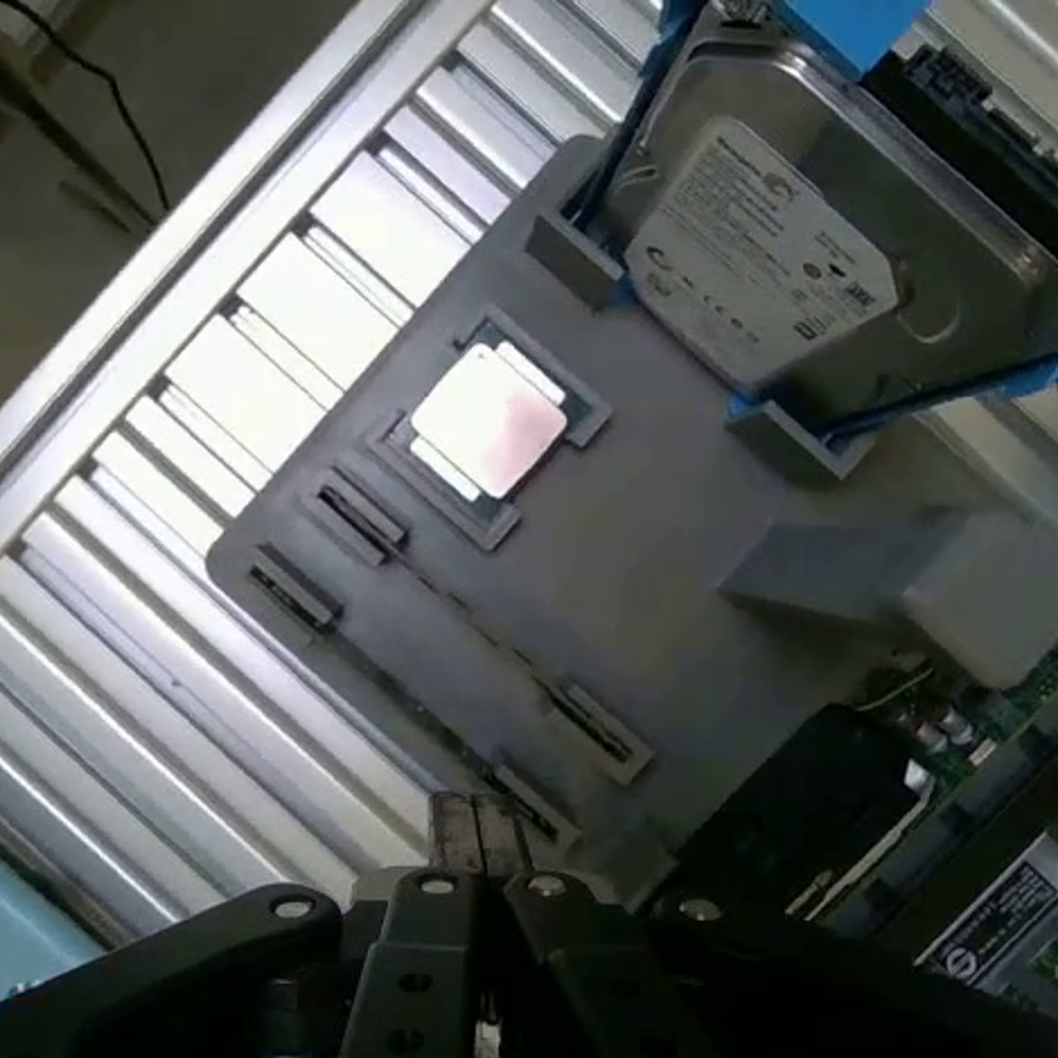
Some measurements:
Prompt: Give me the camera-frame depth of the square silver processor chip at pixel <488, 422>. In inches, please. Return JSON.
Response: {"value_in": 11.8}

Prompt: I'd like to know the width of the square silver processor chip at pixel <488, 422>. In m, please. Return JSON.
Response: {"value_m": 0.048}

